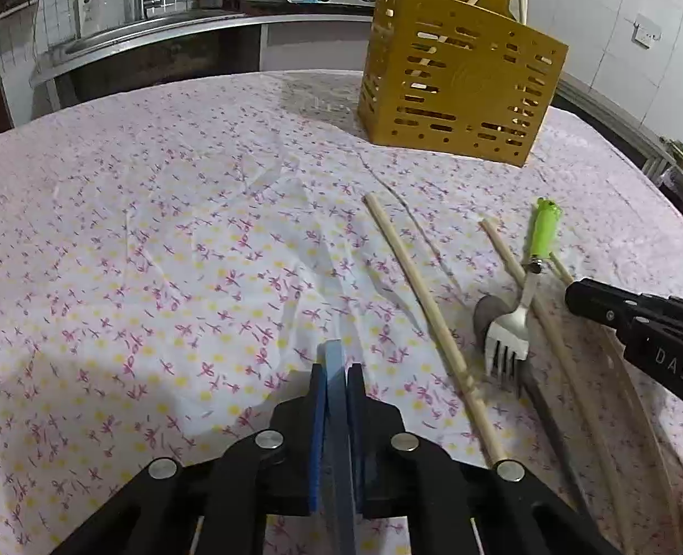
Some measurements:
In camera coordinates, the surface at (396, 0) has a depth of 17.5 cm.
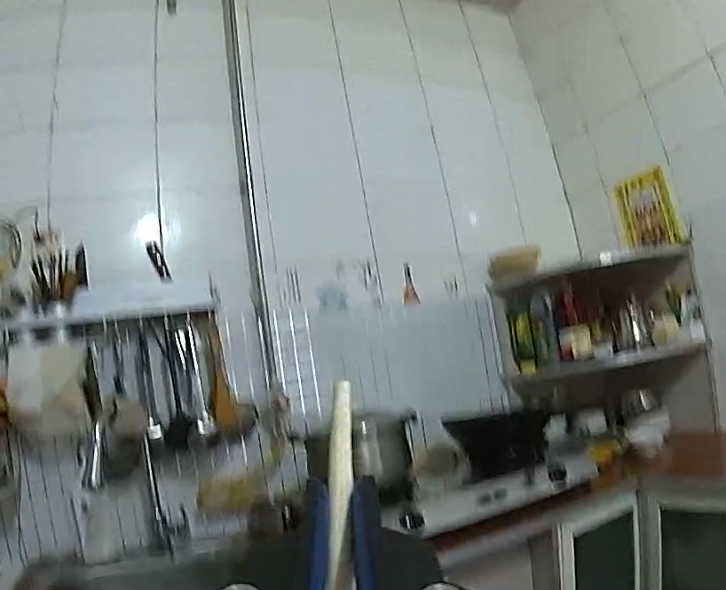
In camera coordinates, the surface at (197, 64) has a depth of 165.1 cm.
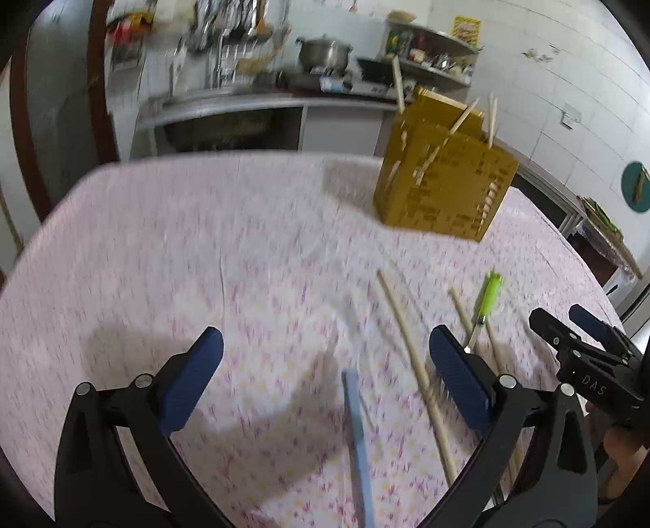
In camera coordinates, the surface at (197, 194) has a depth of 28.3 cm.
